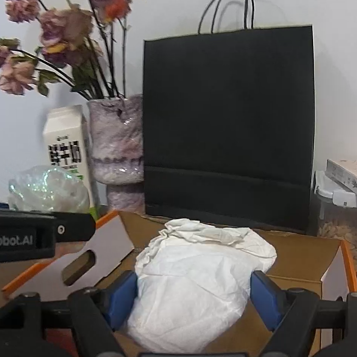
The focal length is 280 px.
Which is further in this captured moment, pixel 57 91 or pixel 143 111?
pixel 57 91

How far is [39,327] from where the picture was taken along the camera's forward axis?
64 mm

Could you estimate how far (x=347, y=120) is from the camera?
381 millimetres

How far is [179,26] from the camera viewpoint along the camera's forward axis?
470mm

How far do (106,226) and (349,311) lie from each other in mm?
367

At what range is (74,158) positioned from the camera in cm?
47.4

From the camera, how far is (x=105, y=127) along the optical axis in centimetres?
44.7

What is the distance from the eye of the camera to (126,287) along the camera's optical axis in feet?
0.38

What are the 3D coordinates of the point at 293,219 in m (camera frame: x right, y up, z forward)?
(0.151, -0.052, 0.348)

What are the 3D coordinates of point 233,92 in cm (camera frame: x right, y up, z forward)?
(7.1, 11.3, 35.1)

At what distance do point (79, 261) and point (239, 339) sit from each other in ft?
0.72

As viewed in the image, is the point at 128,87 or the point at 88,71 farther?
the point at 128,87

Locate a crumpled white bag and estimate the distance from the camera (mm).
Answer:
[197,286], 125 mm

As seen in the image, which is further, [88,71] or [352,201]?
[88,71]

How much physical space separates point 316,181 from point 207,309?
0.29m

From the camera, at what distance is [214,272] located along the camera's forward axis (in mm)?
132

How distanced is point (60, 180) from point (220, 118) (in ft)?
0.82

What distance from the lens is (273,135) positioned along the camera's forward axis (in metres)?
0.34
